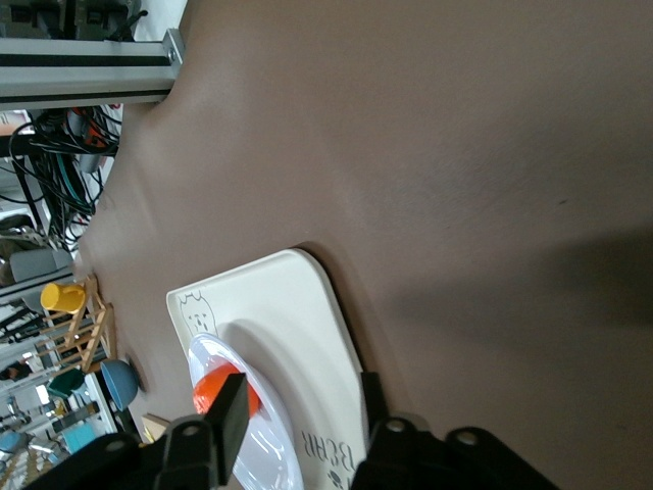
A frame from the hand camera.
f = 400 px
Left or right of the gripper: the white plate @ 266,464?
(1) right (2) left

(2)

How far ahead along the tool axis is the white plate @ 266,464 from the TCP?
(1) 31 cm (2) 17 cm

(1)

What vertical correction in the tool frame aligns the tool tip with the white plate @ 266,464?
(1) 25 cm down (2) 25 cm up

(1)

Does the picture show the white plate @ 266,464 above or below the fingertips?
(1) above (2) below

(2)

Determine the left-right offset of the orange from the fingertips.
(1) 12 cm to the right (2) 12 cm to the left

(2)

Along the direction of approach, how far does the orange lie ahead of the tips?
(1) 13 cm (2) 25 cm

(2)

